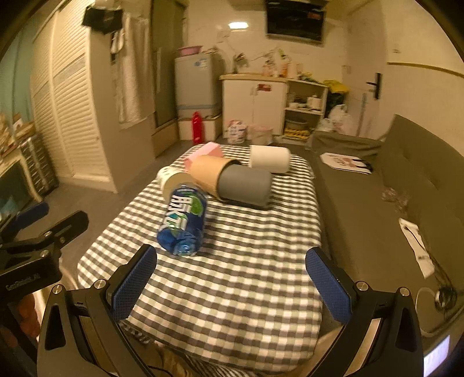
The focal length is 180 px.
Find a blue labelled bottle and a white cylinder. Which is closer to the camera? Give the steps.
Blue labelled bottle: at (181, 229), depth ≈ 22.3 cm
White cylinder: at (264, 157), depth ≈ 42.5 cm
Comparison: 22.3 < 42.5
Closer: blue labelled bottle
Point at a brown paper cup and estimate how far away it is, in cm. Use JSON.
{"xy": [206, 169], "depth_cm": 34.5}
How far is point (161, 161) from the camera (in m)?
1.663
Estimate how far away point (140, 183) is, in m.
1.348
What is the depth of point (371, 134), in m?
1.177
